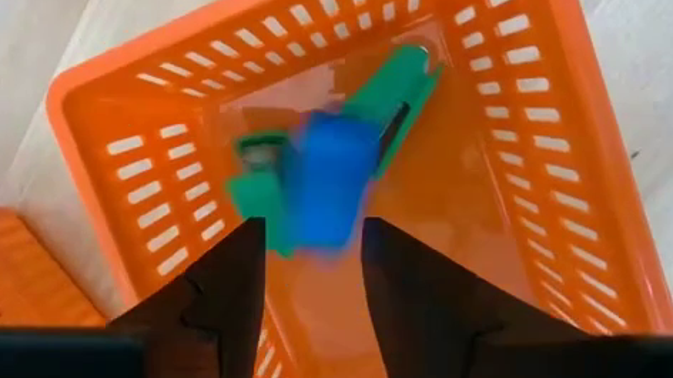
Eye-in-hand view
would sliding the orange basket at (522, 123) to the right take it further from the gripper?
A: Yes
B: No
A: Yes
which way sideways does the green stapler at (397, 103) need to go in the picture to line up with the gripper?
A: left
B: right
A: left
